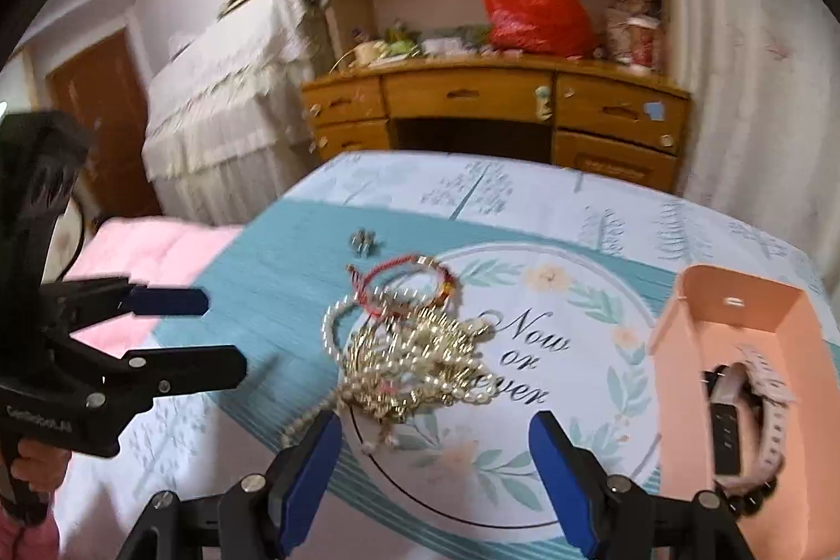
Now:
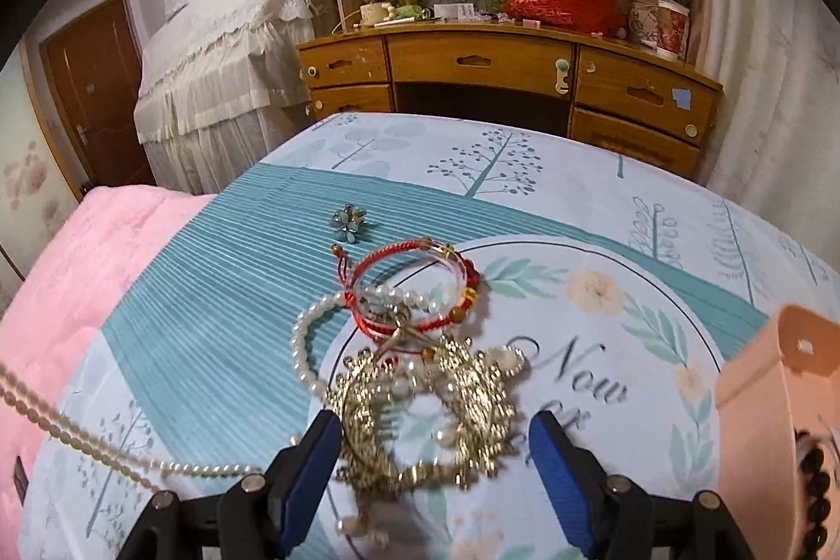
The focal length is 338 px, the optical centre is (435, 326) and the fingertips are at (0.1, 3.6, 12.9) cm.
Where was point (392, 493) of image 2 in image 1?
[398, 417]
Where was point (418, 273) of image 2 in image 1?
[414, 276]
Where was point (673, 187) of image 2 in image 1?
[626, 195]
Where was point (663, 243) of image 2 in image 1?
[609, 239]
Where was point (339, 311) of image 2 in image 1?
[357, 307]
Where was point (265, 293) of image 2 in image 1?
[299, 296]
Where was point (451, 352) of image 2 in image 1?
[434, 324]
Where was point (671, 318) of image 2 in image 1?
[609, 292]
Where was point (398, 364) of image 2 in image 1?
[397, 336]
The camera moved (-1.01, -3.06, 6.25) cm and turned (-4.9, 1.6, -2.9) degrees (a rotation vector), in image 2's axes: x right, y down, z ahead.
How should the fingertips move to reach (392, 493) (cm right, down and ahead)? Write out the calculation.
Match in image 1: (398, 417)
Lens distortion: too large to triangulate
Depth by eye ≈ 11.5 cm
Right of the camera ≈ -1.6 cm
Down from the camera ≈ 6.3 cm
Offset = (right, down, depth) − fingertips = (-1.6, 6.3, 11.5) − (0.1, 3.6, 12.9) = (-1.7, 2.7, -1.4) cm
Between the fingers? no
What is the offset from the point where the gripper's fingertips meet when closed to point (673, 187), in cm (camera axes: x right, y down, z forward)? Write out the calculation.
Match in image 1: (626, 195)
Lens distortion: too large to triangulate
Depth by eye ≈ 21.8 cm
Right of the camera ≈ 20.3 cm
Down from the camera ≈ -11.8 cm
Offset = (right, down, depth) − fingertips = (20.3, -11.8, 21.8) − (0.1, 3.6, 12.9) = (20.2, -15.4, 8.9) cm
Between the fingers? no
